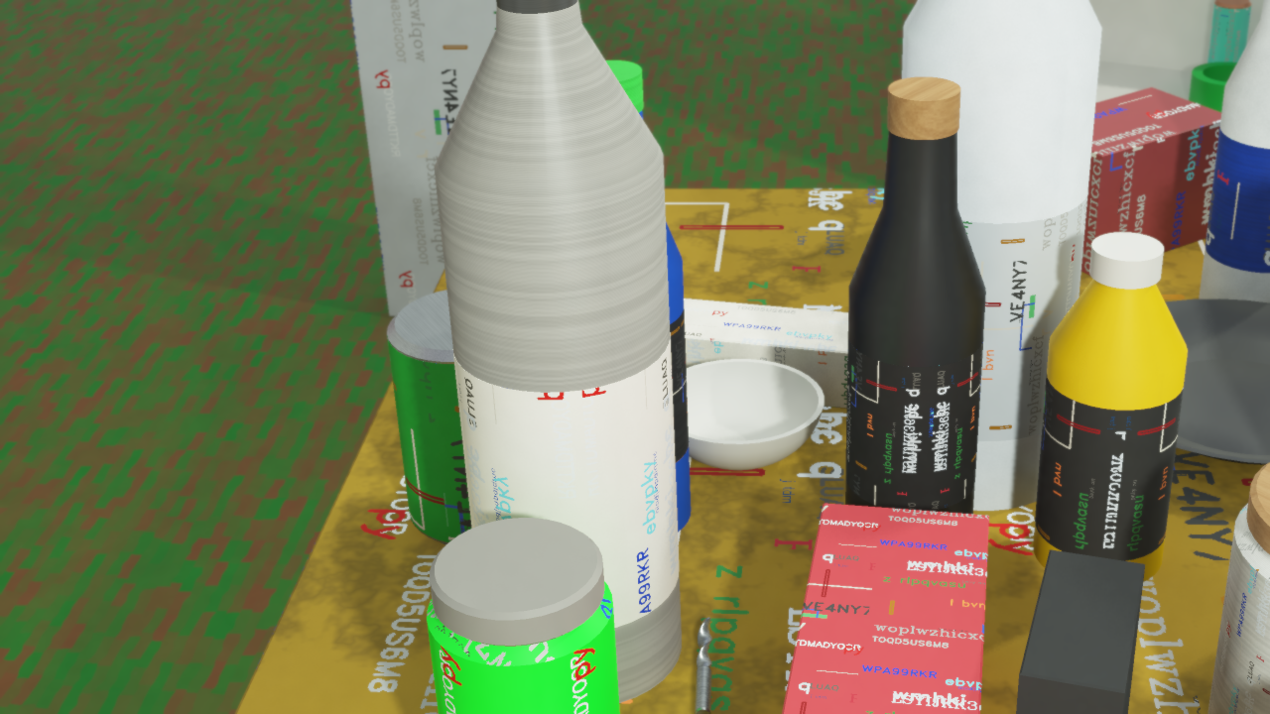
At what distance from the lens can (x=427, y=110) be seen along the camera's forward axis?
7.969ft

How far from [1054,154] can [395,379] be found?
32.1 cm

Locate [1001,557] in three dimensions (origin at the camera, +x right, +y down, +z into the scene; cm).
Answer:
(17.4, 9.5, 82.1)

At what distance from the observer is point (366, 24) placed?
2.378 meters

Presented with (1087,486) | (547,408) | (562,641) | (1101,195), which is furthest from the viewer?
(1101,195)

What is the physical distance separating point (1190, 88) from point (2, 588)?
178.7cm

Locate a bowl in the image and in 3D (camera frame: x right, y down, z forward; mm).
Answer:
[749, 413], at (62, 30, 938)

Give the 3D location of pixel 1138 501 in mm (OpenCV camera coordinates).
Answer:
(225, 64, 775)

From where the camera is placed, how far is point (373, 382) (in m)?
2.421

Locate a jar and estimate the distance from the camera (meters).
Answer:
(522, 622), 0.608 meters

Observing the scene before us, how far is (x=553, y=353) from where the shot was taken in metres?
0.656

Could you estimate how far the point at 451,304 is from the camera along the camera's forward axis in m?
0.677

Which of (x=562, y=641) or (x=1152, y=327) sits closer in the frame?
(x=562, y=641)

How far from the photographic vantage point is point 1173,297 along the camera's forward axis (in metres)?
1.052

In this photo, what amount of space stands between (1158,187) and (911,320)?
0.406m

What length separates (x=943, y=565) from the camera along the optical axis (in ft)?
2.296

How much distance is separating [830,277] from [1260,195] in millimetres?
263

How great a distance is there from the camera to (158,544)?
2085 millimetres
